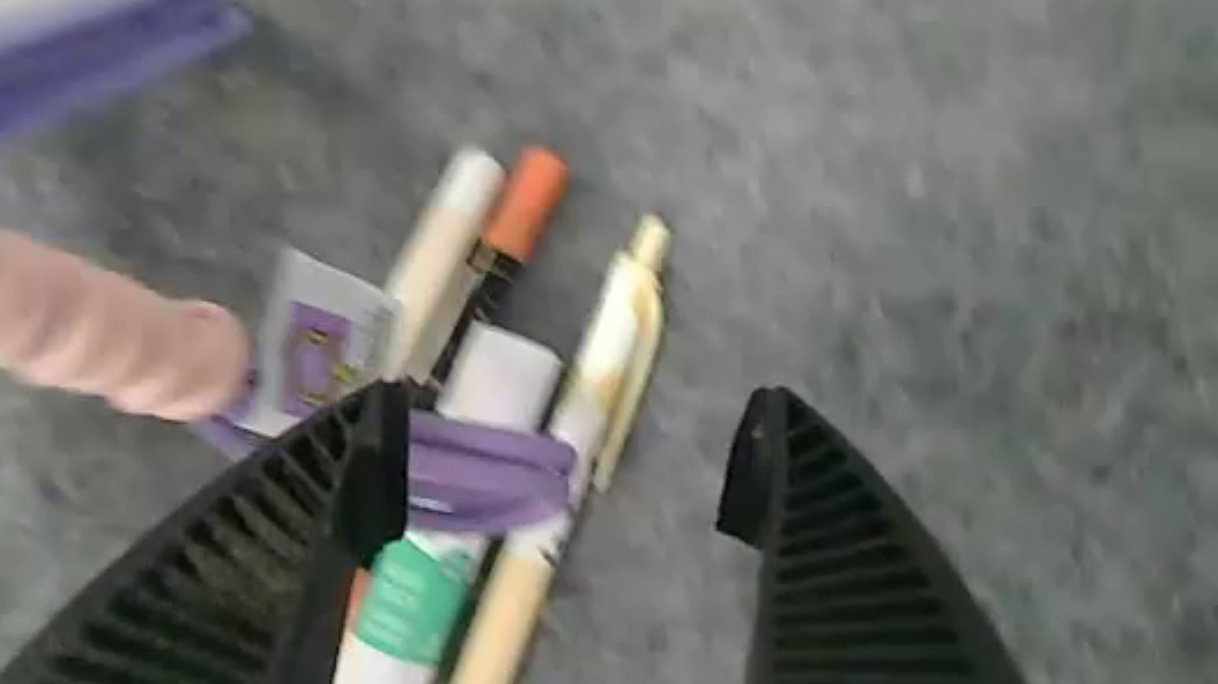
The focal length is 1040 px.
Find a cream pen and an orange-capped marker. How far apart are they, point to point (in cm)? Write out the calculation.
Cream pen: pixel (599, 374), depth ≈ 21.8 cm
Orange-capped marker: pixel (525, 195), depth ≈ 23.5 cm
Gap in the image plane ≈ 4.1 cm
Depth gap = 23.5 - 21.8 = 1.7 cm
Distance = √(gap in the image plane² + depth gap²) = √(4.1² + 1.7²) = 4.4 cm
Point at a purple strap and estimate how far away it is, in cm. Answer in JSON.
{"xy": [476, 462], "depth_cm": 19.2}
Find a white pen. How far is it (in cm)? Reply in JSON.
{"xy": [441, 226], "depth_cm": 23.6}
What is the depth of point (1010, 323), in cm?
21.5
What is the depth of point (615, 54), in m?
0.25
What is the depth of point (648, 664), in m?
0.21
